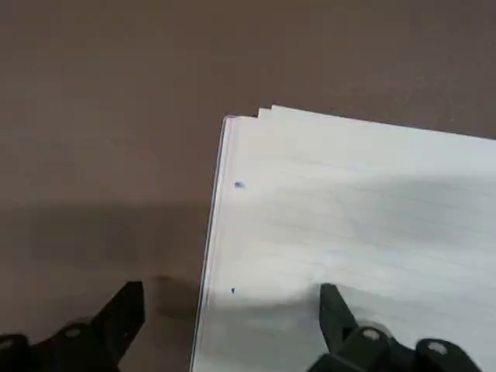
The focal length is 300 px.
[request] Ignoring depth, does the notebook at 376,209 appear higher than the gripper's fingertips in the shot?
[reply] Yes
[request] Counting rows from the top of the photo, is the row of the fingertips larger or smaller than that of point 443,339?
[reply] Smaller
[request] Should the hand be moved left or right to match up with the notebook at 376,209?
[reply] Right
